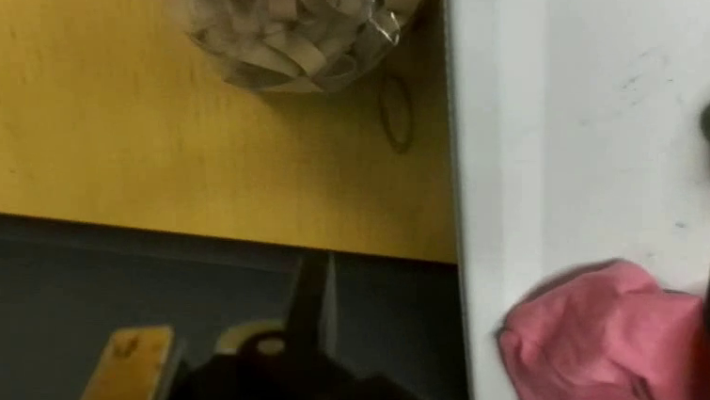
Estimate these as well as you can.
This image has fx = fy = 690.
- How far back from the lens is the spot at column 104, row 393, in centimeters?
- ~10.4 centimeters
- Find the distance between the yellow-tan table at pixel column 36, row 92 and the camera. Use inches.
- ~21.8 inches
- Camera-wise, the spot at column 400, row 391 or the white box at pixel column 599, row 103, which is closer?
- the spot at column 400, row 391
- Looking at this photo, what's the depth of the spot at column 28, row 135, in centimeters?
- ~57.6 centimeters
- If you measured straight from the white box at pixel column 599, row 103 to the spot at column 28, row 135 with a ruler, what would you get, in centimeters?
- ~46.1 centimeters
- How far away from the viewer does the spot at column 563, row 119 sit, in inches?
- ~12.1 inches
